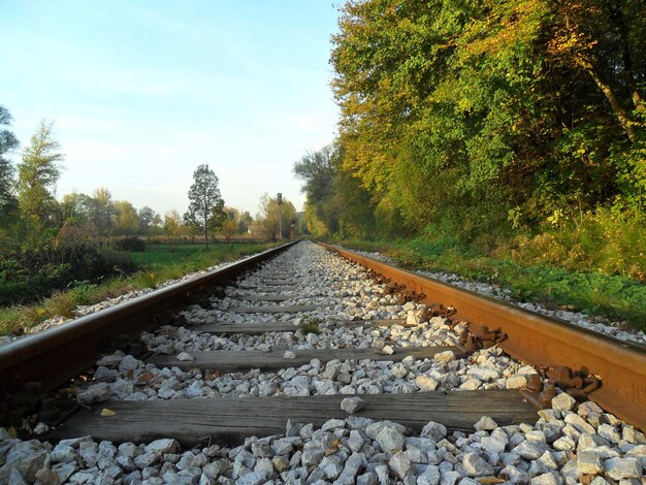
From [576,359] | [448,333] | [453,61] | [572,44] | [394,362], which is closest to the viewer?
[576,359]

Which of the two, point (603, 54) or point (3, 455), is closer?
point (3, 455)

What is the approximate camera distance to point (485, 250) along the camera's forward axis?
11.0 metres

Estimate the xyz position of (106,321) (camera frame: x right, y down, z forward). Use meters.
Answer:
(-1.33, 0.49, 2.54)

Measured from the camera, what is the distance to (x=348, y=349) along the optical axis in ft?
8.59

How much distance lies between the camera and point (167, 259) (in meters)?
24.3

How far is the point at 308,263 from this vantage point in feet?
36.8

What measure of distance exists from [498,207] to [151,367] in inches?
427

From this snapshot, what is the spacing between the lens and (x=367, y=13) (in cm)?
1333

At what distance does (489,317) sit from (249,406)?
1788 millimetres

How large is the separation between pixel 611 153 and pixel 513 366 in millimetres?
8213

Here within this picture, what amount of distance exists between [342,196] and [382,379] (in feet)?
102

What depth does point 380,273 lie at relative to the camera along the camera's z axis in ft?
21.9

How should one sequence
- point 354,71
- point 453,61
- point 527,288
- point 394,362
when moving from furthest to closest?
point 354,71 → point 453,61 → point 527,288 → point 394,362

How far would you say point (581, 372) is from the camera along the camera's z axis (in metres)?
1.81

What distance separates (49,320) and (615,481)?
4.98 meters

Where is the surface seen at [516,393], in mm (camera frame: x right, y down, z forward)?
(869, 679, 1849)

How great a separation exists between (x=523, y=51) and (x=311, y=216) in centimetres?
6206

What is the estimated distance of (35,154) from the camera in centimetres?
4128

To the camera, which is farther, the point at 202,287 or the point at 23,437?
the point at 202,287

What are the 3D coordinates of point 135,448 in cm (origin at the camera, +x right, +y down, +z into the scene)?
(-65, 71, 142)

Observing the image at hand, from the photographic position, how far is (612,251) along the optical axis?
6293 millimetres

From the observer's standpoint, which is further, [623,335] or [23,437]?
[623,335]
